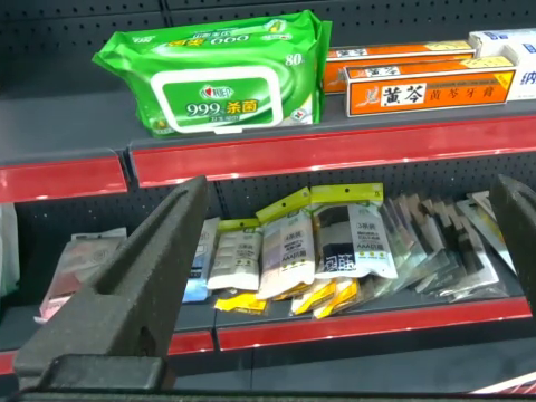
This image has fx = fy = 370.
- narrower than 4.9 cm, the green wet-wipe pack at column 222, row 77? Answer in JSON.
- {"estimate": false}
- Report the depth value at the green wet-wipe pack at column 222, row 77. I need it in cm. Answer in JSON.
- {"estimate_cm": 33.5}
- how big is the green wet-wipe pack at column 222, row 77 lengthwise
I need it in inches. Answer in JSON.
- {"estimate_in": 7.3}
